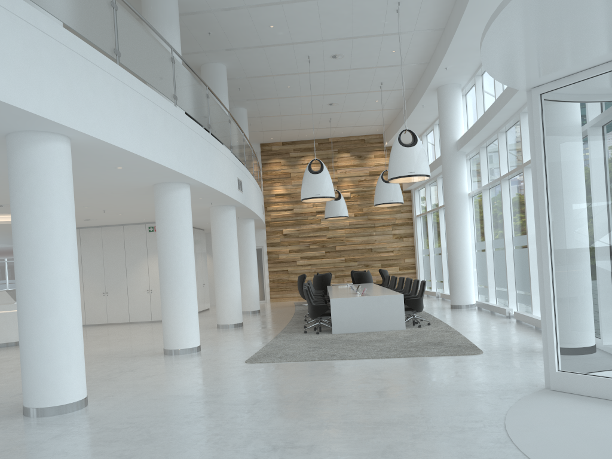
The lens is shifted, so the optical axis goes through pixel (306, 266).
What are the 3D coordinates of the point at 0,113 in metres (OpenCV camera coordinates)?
(-2.93, -1.47, 5.09)

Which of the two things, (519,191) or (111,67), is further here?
(519,191)

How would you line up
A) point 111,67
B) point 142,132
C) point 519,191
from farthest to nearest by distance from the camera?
point 519,191 → point 142,132 → point 111,67

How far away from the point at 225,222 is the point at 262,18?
4797 mm

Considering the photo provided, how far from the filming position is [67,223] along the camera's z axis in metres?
5.96

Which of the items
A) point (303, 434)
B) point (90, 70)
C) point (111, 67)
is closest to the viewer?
point (303, 434)

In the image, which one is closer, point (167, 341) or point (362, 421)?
point (362, 421)

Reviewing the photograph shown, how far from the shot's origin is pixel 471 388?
5786 millimetres

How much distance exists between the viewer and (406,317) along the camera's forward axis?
1213 centimetres

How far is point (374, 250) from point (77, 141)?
16.7 m

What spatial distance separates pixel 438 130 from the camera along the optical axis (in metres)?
18.5

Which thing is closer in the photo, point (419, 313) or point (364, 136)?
point (419, 313)

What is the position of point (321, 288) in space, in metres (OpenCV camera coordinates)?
(0.51, 0.77, 17.90)

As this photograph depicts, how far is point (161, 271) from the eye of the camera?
9592 mm

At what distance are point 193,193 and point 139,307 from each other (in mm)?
6676

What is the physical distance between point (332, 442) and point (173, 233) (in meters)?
6.13

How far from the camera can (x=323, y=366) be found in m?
7.59

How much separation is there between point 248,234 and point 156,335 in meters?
5.43

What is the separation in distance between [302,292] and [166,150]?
11.4 m

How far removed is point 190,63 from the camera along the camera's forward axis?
1327 cm

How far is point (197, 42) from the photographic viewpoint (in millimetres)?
12106

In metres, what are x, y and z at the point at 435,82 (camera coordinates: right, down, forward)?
(3.51, -4.95, 14.31)

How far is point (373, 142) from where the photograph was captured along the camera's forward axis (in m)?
22.0
